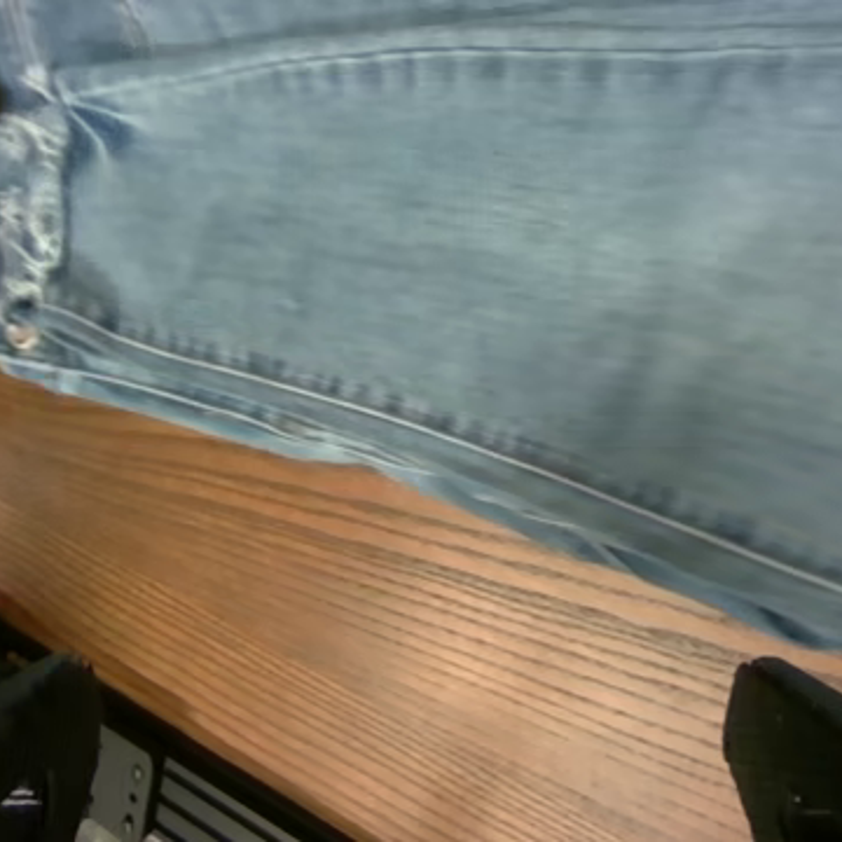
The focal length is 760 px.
Find: distance between gripper tips and the jeans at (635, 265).
(a) 39.7 cm
(b) 14.1 cm
(c) 8.4 cm
(d) 23.6 cm
-> d
